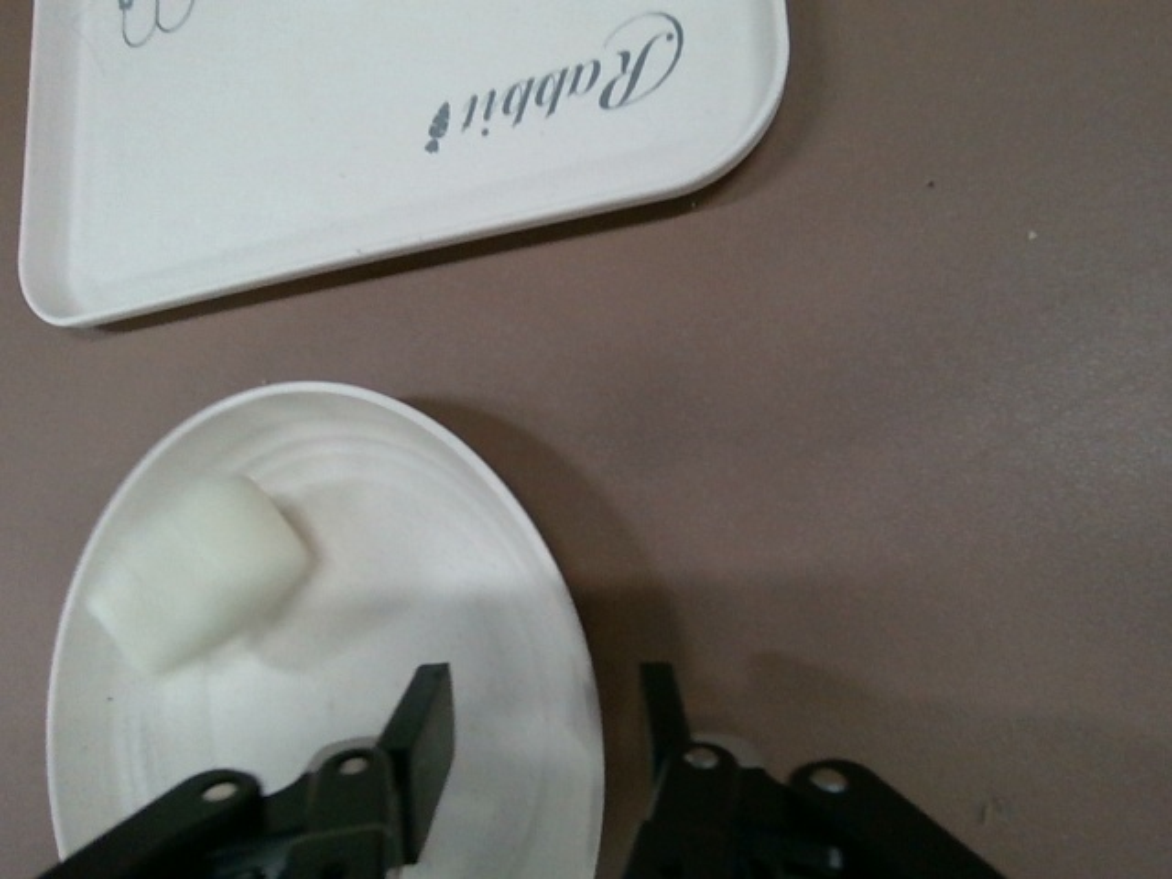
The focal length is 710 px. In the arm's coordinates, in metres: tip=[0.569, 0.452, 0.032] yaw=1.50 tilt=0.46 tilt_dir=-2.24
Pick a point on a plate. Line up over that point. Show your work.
Plate: pixel (433, 566)
Spot straight below the gripper: (571, 686)
Offset right in the image: about -0.044 m
Offset up in the image: about 0.030 m
Image right, in the arm's axes = (cos(yaw), sin(yaw)) = (cos(1.50), sin(1.50)) = (0.071, 0.997)
Image up, in the arm's axes = (-sin(yaw), cos(yaw)) = (-0.997, 0.071)
Move = offset right * image right + offset up * image up = -0.044 * (0.071, 0.997) + 0.030 * (-0.997, 0.071) = (-0.033, -0.042) m
New position = tip + move = (0.569, 0.452) + (-0.033, -0.042) = (0.536, 0.410) m
Length of the move = sqrt((-0.033)^2 + (-0.042)^2) = 0.053 m
Already lined up (within 0.02 m)? 0.053 >= 0.02, so no
